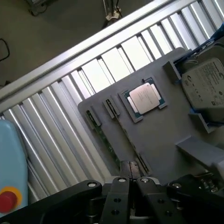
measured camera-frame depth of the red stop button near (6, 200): 273 mm.
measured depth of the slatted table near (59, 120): 328 mm.
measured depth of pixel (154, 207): 78 mm.
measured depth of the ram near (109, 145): 308 mm.
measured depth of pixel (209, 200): 85 mm.
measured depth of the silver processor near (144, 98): 299 mm.
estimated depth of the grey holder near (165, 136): 314 mm.
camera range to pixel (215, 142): 313 mm.
